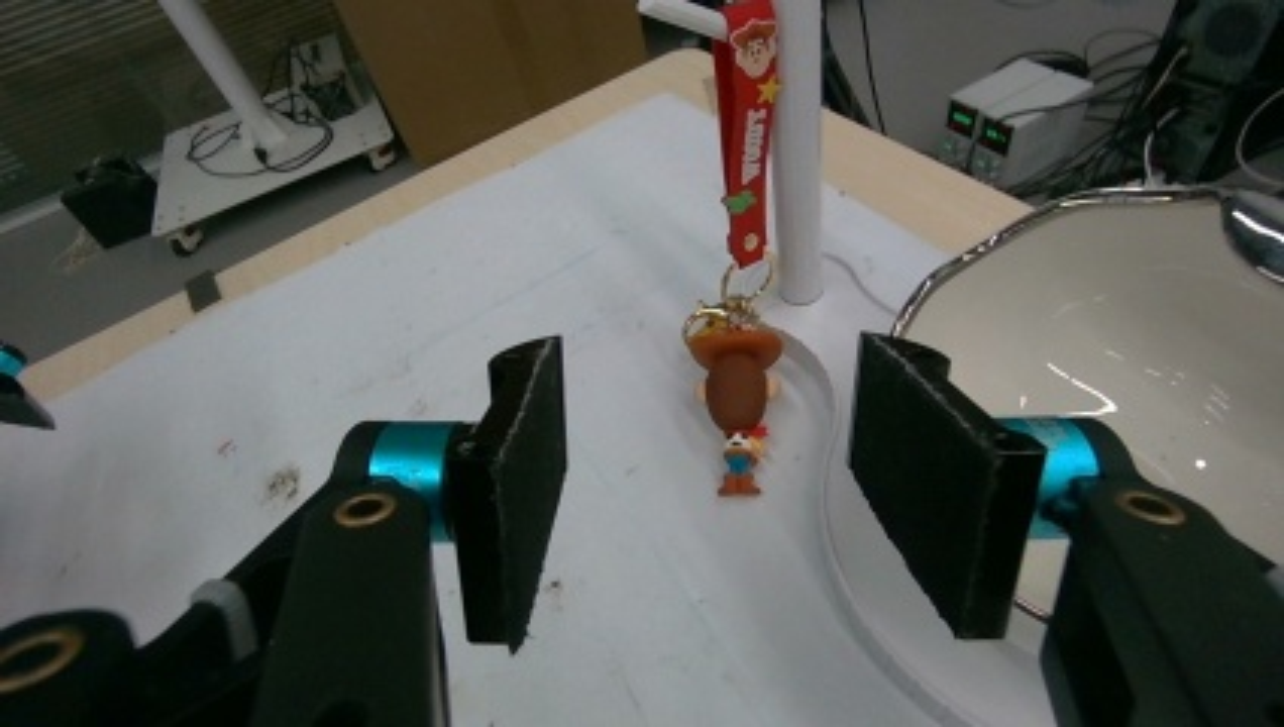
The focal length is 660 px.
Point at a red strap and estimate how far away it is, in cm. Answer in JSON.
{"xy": [746, 53], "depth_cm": 21.6}
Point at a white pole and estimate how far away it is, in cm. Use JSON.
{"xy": [261, 131], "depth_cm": 187.7}
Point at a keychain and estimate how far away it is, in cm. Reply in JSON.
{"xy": [734, 340], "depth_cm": 27.9}
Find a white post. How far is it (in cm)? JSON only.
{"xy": [794, 140], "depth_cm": 25.0}
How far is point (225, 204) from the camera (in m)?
1.723
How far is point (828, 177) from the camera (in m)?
0.405
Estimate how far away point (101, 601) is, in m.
0.296
